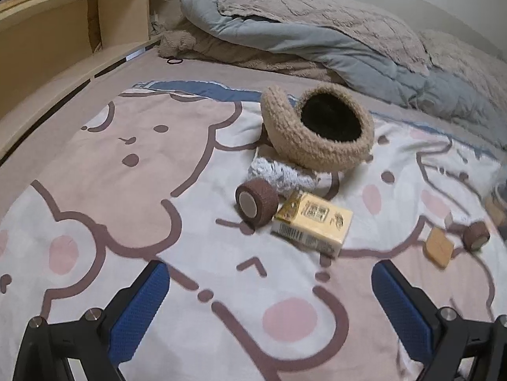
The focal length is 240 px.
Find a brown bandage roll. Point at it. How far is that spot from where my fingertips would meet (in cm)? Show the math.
Where the fingertips would meet: pixel (267, 256), depth ≈ 13.1 cm
Brown bandage roll: pixel (256, 201), depth ≈ 24.1 cm
Ahead = object depth - fingertip depth = 24.1 - 13.1 = 11.0 cm
Right of the fingertips ≈ -1.1 cm
Down from the fingertips ≈ -2.7 cm
Total distance = sqrt(ahead^2 + right^2 + down^2) = sqrt(11.0^2 + (-1.1)^2 + (-2.7)^2) = 11.4 cm
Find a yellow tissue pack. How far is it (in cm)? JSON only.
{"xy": [314, 224], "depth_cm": 23.2}
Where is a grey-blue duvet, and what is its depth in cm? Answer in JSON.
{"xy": [330, 37], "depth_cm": 54.2}
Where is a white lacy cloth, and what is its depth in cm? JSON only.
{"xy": [276, 174], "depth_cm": 27.2}
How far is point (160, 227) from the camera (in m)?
0.235
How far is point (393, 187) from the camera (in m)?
0.309
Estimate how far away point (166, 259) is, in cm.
21.0
